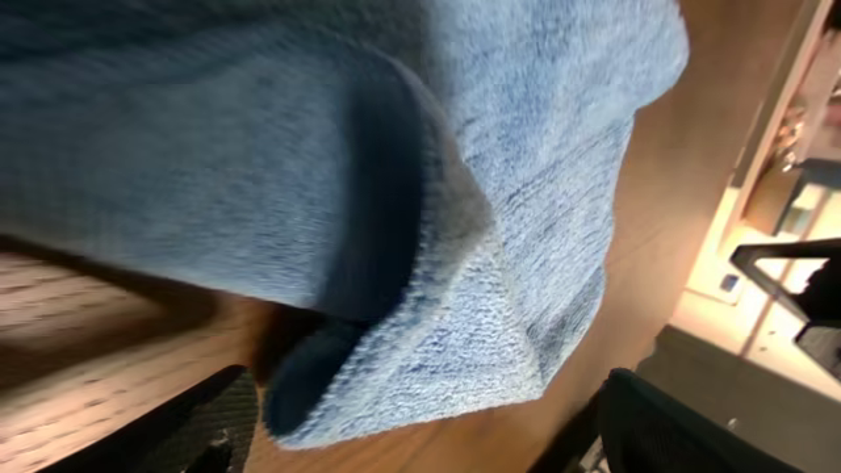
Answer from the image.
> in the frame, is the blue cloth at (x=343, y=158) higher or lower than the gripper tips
higher
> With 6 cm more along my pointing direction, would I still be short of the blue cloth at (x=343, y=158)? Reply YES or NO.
NO
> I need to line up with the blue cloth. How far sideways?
left by 1.8 cm
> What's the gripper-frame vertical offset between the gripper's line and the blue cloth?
up by 4.5 cm
